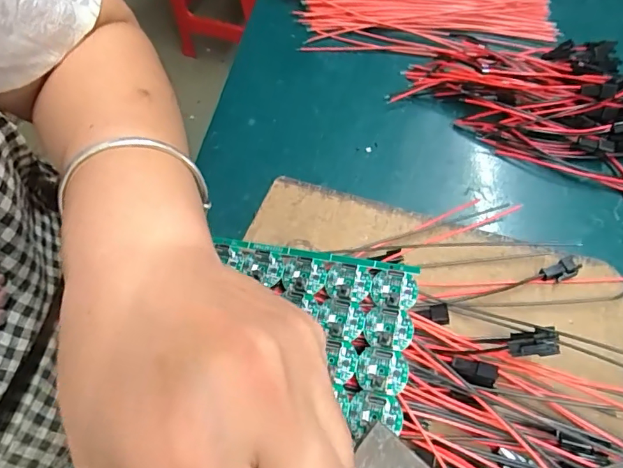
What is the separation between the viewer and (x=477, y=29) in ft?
1.067

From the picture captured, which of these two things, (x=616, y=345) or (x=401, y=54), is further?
(x=401, y=54)

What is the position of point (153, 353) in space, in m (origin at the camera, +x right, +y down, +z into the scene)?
(-0.041, 0.030, 0.122)

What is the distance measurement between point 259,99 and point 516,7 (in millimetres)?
199

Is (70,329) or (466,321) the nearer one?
(70,329)

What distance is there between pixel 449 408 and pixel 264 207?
5.46 inches

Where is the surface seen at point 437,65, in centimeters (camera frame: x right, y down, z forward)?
(8.5, -11.3, 30.2)

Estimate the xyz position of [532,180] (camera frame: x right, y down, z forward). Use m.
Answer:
(0.127, -0.031, 0.263)

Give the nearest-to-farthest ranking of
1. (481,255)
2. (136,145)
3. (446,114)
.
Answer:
(136,145)
(481,255)
(446,114)

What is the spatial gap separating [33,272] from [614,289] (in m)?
0.281

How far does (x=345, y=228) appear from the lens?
0.841 ft

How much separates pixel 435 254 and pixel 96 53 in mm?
214

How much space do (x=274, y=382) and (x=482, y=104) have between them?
226 millimetres

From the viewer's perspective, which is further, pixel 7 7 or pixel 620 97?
pixel 620 97

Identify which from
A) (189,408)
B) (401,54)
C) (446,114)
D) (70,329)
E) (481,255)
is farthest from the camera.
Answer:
(401,54)

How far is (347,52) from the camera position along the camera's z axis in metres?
0.324

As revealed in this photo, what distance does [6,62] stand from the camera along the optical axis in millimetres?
228

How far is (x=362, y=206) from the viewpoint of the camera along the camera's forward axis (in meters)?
0.261

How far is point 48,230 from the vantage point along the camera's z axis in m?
0.260

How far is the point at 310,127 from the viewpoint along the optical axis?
0.975 ft

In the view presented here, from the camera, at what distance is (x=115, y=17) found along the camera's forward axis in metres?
0.275

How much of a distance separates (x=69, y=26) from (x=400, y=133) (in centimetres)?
19.6

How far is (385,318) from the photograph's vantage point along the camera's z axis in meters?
0.212
